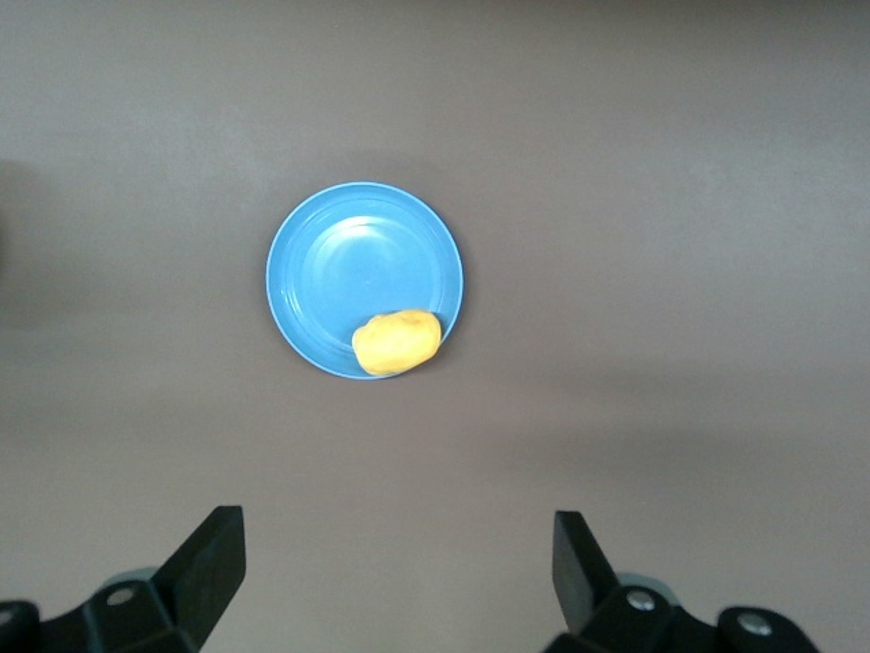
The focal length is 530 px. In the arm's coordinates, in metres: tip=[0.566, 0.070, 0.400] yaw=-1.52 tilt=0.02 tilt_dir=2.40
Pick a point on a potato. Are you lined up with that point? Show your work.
Potato: at (397, 340)
Spot straight below the gripper: (429, 342)
Error right in the image ≈ -0.030 m
Error up in the image ≈ 0.003 m
Image right, in the arm's axes = (cos(yaw), sin(yaw)) = (cos(-1.52), sin(-1.52)) = (0.051, -0.999)
Image up, in the arm's axes = (-sin(yaw), cos(yaw)) = (0.999, 0.051)
Move = error right × image right + error up × image up = -0.030 × (0.051, -0.999) + 0.003 × (0.999, 0.051) = (0.001, 0.030) m
Target = tip + move = (0.566, 0.070) + (0.001, 0.030) = (0.567, 0.100) m
Distance to move = √(0.001² + 0.030²) = 0.030 m
Lined up (within 0.02 m)? 0.030 ≥ 0.02, so no
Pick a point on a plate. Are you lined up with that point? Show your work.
Plate: at (360, 250)
Spot straight below the gripper: (429, 342)
Error right in the image ≈ -0.071 m
Error up in the image ≈ 0.090 m
Image right, in the arm's axes = (cos(yaw), sin(yaw)) = (cos(-1.52), sin(-1.52)) = (0.051, -0.999)
Image up, in the arm's axes = (-sin(yaw), cos(yaw)) = (0.999, 0.051)
Move = error right × image right + error up × image up = -0.071 × (0.051, -0.999) + 0.090 × (0.999, 0.051) = (0.086, 0.076) m
Target = tip + move = (0.566, 0.070) + (0.086, 0.076) = (0.652, 0.146) m
Distance to move = √(0.086² + 0.076²) = 0.115 m
Lined up (within 0.02 m)? 0.115 ≥ 0.02, so no
